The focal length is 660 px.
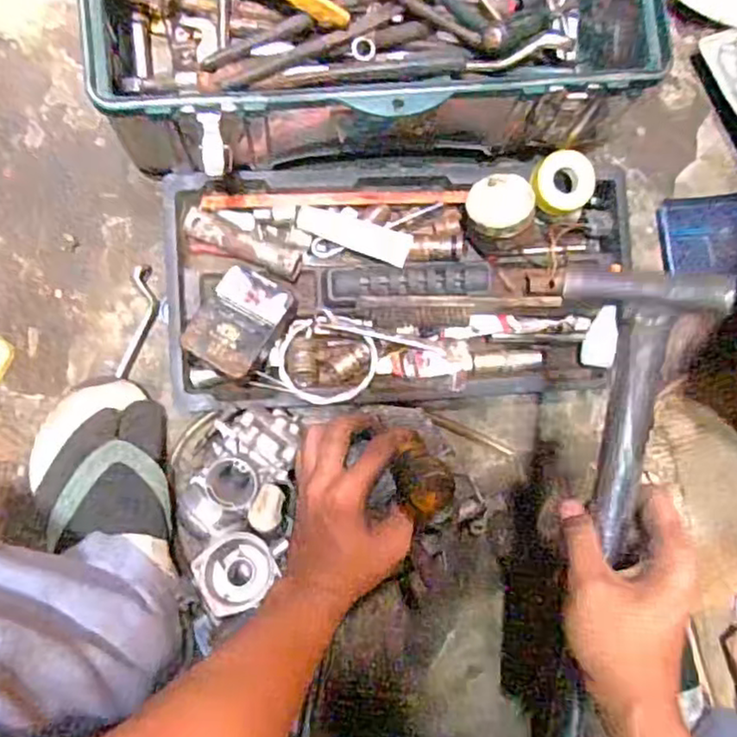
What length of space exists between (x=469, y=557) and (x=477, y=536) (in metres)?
0.022

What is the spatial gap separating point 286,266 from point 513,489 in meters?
0.301

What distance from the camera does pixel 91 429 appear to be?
563 millimetres

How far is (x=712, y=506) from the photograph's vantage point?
1.994 feet

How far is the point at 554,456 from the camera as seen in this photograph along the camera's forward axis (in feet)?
2.089

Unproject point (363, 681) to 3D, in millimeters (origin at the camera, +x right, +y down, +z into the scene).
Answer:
(-4, 287, 603)

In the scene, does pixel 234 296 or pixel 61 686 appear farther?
pixel 234 296

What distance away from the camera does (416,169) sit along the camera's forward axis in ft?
1.993

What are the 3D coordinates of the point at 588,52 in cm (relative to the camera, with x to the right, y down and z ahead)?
(21.2, -30.5, 63.6)

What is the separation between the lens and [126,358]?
592 mm

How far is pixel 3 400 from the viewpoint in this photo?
0.587m

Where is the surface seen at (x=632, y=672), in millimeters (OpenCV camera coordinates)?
(146, 168, 364)

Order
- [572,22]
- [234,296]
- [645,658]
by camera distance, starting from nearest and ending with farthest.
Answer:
[645,658], [234,296], [572,22]

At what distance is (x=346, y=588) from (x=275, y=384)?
19.9 cm

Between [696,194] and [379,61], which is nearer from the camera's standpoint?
[379,61]

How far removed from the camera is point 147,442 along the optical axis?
1.894 ft

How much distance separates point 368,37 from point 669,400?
16.78 inches

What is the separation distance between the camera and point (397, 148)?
0.585 metres

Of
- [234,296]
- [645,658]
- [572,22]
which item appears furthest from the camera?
[572,22]

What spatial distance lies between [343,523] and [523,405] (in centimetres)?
25.3

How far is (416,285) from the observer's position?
589 millimetres

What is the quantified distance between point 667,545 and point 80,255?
0.538 metres

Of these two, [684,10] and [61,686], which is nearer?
[61,686]
